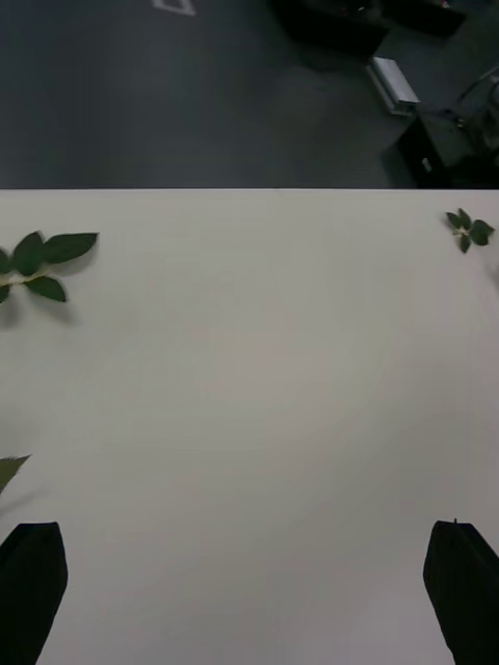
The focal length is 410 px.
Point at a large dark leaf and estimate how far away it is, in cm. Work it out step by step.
Pixel: (62, 247)
Endpoints: (42, 253), (96, 239)
Span in pixels = sqrt((96 - 42)^2 + (253 - 239)^2) = 56 px
Actual span ≈ 6.2 cm
Depth = focal length * actual span / span in pixels = 410 * 6.2 / 56 = 45.4 cm
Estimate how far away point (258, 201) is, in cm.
62.2
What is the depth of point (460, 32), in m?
3.591
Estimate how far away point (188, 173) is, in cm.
162.4
